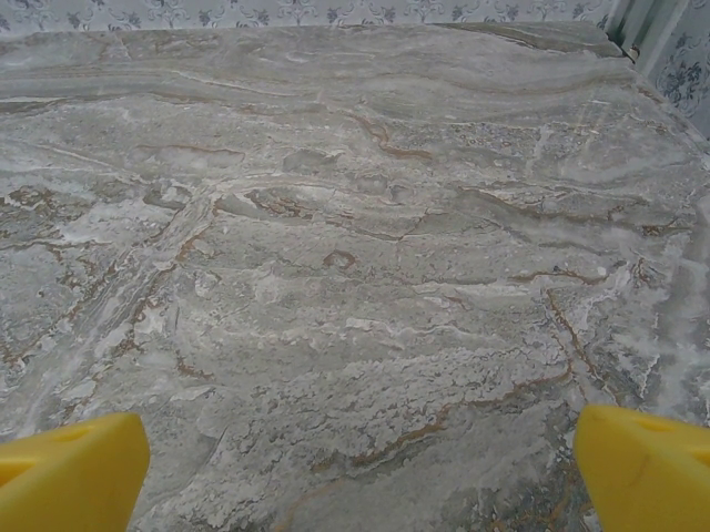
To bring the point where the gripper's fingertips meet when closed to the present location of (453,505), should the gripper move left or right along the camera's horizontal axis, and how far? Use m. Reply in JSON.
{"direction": "right", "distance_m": 0.030}

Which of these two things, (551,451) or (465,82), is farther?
(465,82)

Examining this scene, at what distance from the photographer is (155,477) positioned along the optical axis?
14.6 cm

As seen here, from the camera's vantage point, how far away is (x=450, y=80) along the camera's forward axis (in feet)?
1.02

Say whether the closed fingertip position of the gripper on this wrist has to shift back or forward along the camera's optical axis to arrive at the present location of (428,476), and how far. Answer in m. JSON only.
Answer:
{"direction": "forward", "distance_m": 0.053}

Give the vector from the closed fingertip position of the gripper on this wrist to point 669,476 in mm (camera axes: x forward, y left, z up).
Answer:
(-26, -48, 2)

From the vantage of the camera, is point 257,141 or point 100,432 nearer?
point 100,432

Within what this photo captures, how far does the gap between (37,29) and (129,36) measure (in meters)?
0.08

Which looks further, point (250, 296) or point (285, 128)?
point (285, 128)

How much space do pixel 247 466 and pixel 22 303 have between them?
0.13 metres

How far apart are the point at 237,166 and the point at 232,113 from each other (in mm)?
57

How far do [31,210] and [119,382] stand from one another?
12.5 cm

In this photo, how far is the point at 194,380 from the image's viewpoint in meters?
0.17

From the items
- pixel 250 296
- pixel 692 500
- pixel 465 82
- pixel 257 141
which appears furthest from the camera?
pixel 465 82

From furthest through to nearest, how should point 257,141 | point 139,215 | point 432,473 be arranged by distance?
point 257,141
point 139,215
point 432,473

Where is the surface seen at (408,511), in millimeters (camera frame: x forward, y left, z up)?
(140, -17, -80)

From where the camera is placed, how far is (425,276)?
7.90 inches

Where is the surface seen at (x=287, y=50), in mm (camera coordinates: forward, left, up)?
(340, 55, 170)

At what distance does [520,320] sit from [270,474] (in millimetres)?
117

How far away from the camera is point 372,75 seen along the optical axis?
0.31 metres

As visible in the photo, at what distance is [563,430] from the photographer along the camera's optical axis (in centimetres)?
15.6

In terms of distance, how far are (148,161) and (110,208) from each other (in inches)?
1.60

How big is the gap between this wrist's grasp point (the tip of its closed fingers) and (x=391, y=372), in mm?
78

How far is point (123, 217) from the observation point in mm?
224

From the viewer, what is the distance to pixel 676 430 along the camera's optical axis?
3.01 inches

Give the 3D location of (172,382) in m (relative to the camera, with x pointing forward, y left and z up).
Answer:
(0.168, 0.072, -0.046)

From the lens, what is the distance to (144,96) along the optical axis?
29.7 cm
